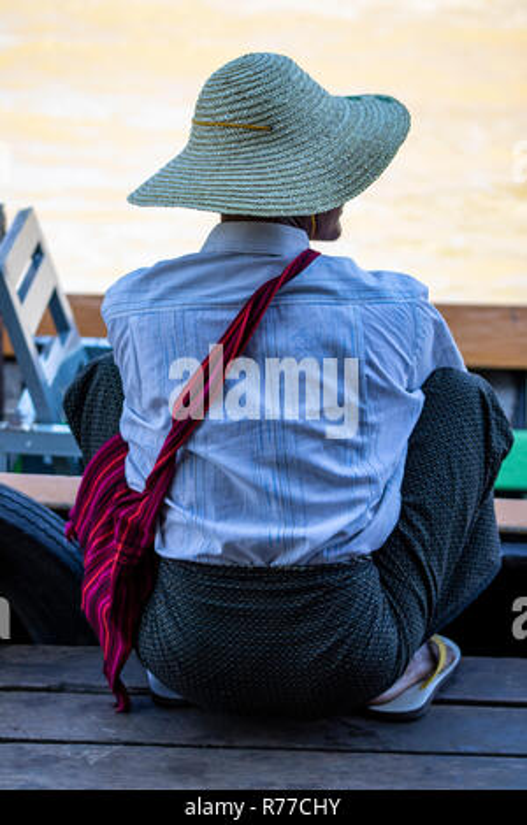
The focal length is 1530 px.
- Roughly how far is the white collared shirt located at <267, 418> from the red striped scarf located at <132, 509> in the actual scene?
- about 0.8 feet
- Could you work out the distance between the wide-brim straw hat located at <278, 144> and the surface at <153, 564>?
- about 2.0 feet
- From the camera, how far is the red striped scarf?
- about 6.8 feet
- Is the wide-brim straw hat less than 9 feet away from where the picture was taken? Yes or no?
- yes
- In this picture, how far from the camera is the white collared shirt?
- about 6.5 feet
